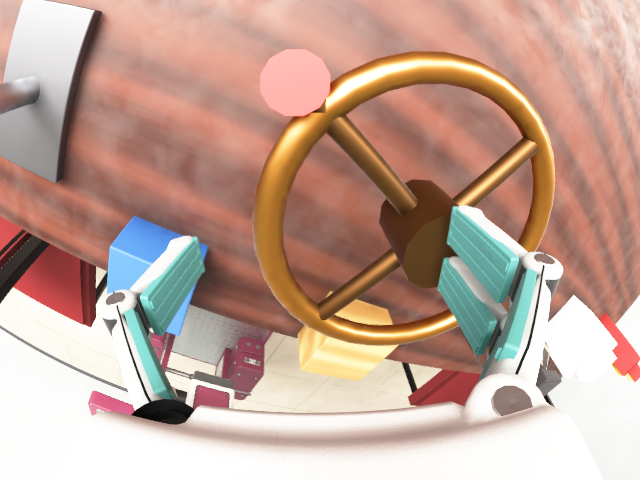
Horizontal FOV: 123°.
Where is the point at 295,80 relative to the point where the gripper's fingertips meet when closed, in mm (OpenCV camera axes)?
(-11, -68, -27)

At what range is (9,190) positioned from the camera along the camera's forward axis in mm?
225

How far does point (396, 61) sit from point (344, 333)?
0.163 m

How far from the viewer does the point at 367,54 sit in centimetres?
21.8

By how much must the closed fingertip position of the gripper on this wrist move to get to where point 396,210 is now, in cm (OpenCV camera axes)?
(4.0, -2.3, 2.9)

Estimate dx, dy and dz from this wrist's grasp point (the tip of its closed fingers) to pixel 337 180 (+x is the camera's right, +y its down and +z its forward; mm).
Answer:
(15, -63, 149)

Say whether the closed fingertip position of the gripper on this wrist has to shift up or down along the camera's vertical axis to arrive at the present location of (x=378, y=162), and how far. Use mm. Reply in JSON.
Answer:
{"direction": "up", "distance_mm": 42}

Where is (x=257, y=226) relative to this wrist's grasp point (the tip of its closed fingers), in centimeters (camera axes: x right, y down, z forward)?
(-3.2, -1.3, 1.3)

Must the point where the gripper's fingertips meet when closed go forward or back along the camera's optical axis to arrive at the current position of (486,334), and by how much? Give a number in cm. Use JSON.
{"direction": "back", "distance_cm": 3.7}

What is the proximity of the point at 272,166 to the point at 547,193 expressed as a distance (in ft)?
0.546

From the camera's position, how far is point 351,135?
12.4 cm

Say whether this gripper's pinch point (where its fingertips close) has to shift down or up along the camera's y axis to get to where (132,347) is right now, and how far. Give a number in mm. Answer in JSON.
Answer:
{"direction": "down", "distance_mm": 22}

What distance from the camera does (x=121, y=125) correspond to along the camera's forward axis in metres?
0.222

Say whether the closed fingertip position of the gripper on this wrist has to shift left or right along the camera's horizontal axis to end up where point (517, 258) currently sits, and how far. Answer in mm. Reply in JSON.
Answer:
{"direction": "right", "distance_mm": 61}

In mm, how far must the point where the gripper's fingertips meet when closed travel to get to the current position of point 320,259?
198

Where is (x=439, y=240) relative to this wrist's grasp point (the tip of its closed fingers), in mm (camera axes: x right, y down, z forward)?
(58, -6, 10)

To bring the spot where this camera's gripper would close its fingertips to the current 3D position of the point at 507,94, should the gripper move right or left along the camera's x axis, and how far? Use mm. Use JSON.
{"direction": "right", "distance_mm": 91}

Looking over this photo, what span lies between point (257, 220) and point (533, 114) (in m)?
0.157

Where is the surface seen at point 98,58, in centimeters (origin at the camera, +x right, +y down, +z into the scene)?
(-20.2, -16.5, 18.3)

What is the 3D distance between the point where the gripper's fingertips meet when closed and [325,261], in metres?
0.201
